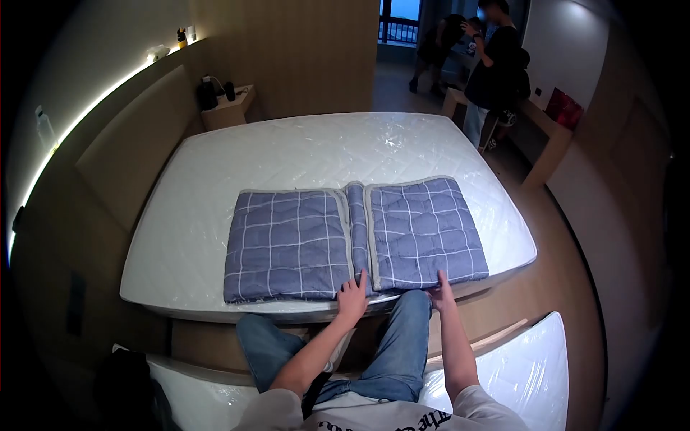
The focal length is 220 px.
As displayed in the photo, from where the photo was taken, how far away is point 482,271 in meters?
0.608

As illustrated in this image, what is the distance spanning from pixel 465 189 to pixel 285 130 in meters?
0.980

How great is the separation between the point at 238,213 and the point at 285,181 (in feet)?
0.808

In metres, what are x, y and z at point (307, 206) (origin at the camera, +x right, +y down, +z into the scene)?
(-0.121, -0.026, 0.743)

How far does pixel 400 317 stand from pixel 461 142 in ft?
3.532

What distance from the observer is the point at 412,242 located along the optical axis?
2.224 feet

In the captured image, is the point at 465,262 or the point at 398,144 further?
the point at 398,144

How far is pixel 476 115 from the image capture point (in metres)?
1.136

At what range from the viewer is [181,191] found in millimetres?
858

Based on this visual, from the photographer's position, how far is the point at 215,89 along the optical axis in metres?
1.440

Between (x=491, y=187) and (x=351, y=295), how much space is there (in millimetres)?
884

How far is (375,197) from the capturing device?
776 millimetres

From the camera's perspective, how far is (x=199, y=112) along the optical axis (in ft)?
4.484

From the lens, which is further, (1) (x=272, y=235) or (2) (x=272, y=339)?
(1) (x=272, y=235)

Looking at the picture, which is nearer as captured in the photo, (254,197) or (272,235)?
(272,235)

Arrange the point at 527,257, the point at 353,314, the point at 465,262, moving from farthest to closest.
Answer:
the point at 527,257, the point at 465,262, the point at 353,314

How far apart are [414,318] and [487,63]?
52.15 inches

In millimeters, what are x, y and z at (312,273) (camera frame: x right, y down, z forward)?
(-90, 175, 628)

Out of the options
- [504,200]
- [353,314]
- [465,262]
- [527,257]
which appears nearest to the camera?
[353,314]

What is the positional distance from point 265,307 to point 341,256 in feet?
0.956

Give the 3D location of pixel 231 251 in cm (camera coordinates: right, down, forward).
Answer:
(-36.7, 12.1, 65.2)

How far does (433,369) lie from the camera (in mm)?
539

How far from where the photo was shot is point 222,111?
1443 mm
